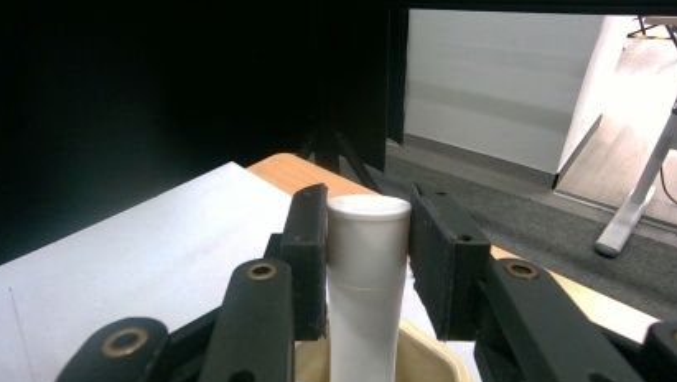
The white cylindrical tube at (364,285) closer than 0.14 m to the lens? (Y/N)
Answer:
Y
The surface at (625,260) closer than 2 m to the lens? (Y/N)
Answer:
Y
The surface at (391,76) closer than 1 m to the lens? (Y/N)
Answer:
N
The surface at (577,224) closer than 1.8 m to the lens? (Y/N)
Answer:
Y
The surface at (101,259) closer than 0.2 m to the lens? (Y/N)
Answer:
N
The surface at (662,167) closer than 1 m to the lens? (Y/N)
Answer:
N
